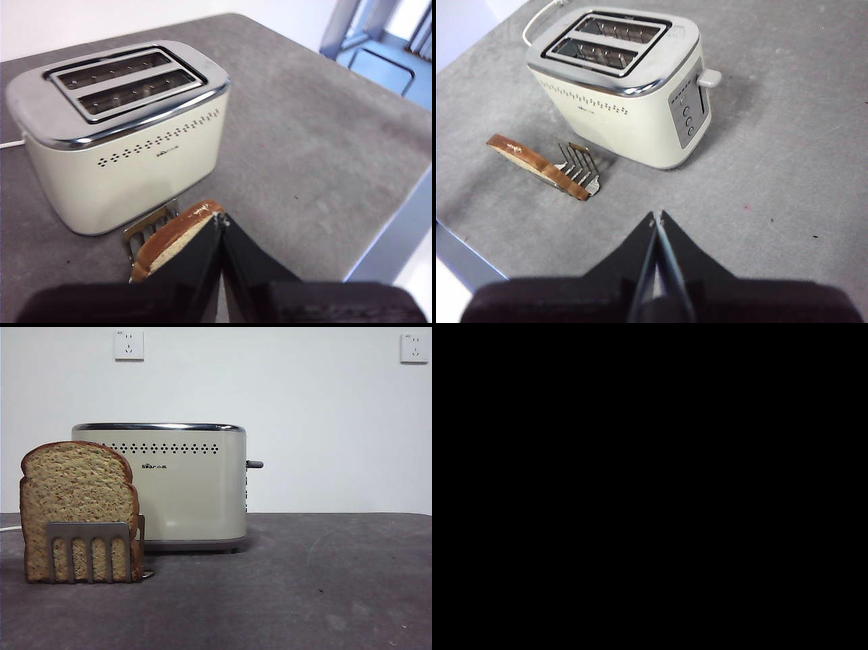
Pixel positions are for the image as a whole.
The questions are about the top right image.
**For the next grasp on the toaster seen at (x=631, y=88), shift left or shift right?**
Left

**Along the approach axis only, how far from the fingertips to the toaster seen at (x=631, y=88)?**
9.9 in

